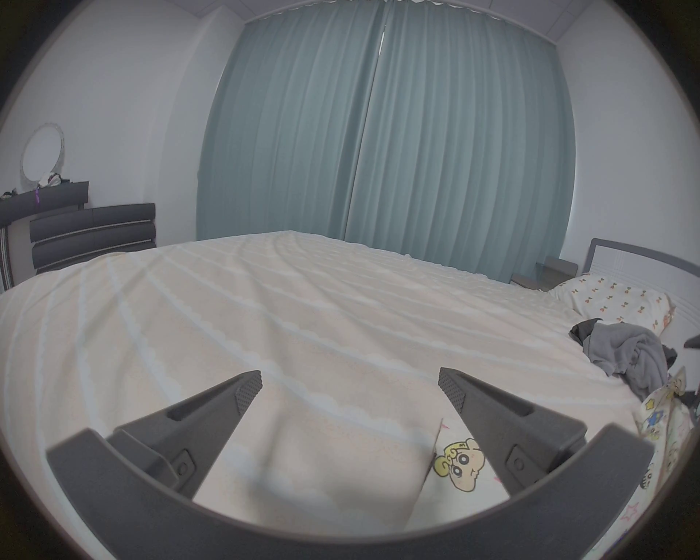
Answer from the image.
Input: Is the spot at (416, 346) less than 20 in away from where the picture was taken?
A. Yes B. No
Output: A
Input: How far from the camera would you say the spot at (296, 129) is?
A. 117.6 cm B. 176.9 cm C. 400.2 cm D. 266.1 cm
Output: A
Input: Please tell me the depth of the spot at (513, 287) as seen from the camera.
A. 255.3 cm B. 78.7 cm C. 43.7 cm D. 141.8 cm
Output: B
